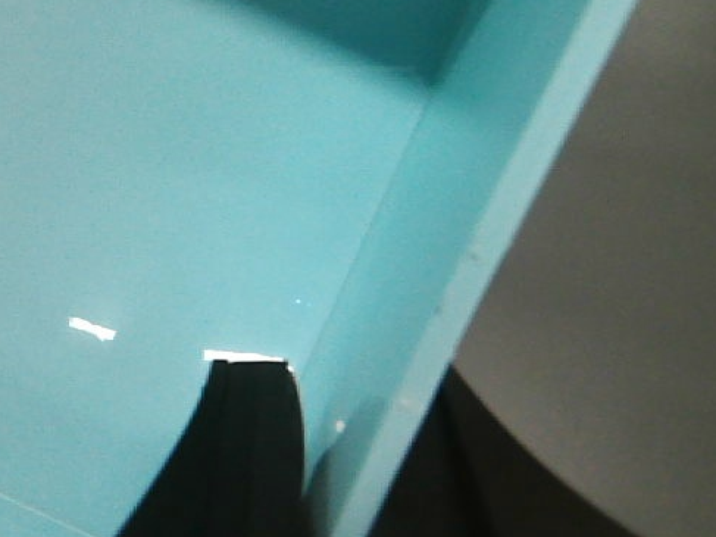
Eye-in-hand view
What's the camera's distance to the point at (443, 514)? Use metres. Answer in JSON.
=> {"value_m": 0.080}
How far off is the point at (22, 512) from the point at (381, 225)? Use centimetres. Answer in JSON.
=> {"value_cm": 12.8}
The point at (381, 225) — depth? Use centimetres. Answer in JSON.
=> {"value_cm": 17.7}
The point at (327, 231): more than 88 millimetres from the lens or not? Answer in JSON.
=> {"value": true}
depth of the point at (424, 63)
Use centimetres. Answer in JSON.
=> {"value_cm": 18.5}
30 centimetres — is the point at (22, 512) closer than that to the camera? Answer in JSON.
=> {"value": true}
